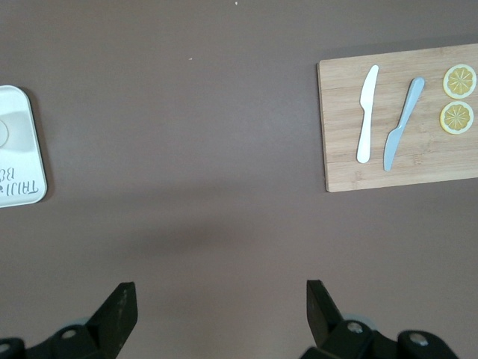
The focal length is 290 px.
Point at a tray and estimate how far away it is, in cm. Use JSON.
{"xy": [26, 160], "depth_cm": 54.6}
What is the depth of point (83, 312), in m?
0.583
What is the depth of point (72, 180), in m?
0.553
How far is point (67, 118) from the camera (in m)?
0.540
